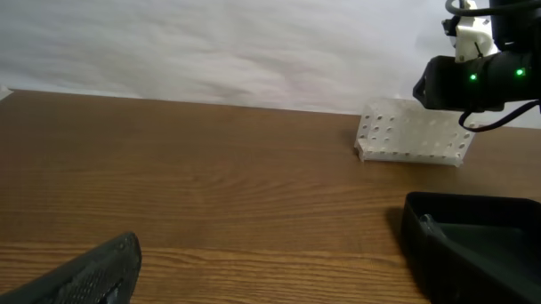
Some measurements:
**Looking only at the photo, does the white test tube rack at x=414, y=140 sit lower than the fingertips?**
no

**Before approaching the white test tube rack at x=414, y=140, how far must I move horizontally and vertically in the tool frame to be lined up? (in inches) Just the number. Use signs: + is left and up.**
[-8.3, -5.0]

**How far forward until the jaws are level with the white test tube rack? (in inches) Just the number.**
14.1

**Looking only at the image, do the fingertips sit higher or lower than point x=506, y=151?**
lower

